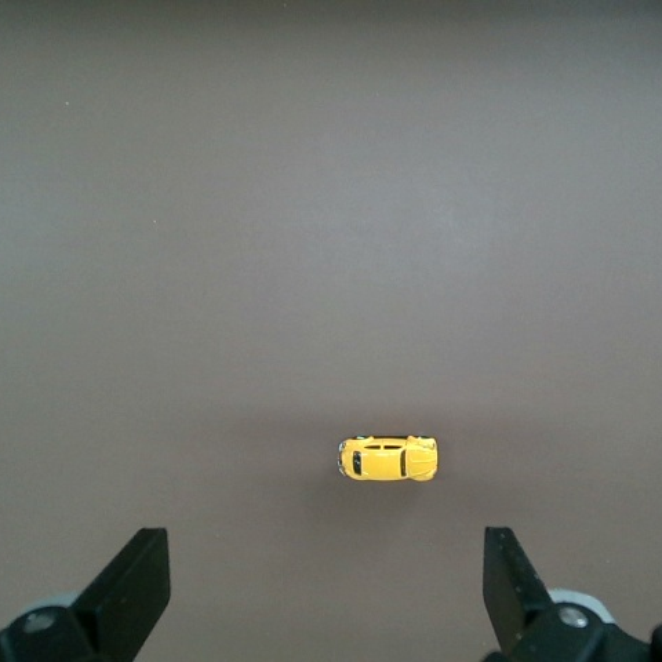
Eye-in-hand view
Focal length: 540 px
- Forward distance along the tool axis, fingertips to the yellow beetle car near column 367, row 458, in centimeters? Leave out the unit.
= 40.1
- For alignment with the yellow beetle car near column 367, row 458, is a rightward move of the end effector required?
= yes
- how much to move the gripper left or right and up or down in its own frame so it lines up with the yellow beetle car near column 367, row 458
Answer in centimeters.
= right 1.6 and down 10.4
